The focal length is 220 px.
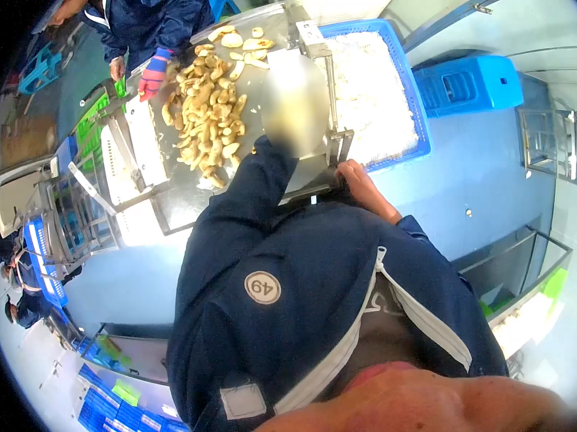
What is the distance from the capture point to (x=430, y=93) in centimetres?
87.3

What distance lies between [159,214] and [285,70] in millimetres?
573

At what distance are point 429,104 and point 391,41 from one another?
1.812ft

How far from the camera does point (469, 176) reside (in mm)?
1187

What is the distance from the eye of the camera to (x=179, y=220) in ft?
2.130

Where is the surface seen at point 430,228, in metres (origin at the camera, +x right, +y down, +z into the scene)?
(1.082, 0.095, 1.451)

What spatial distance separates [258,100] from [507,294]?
2.681m

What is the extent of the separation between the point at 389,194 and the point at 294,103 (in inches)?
45.29

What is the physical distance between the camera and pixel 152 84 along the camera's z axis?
44.8cm

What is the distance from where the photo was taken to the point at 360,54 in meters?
0.620

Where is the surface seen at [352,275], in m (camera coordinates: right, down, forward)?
(0.055, 0.052, 0.183)

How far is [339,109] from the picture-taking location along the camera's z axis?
26.94 inches

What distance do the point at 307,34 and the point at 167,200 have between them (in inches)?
23.38

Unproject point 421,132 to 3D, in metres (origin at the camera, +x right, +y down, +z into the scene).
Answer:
(0.494, -0.322, 0.689)

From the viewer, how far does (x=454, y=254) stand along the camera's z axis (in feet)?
4.642

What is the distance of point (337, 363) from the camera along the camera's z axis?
12.4 cm

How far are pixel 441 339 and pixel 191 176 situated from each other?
681mm

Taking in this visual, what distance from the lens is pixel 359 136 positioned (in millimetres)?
732
